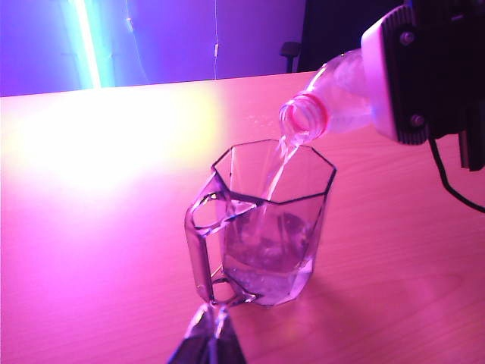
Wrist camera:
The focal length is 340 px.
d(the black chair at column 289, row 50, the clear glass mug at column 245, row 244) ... 1496 millimetres
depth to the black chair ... 1552 millimetres
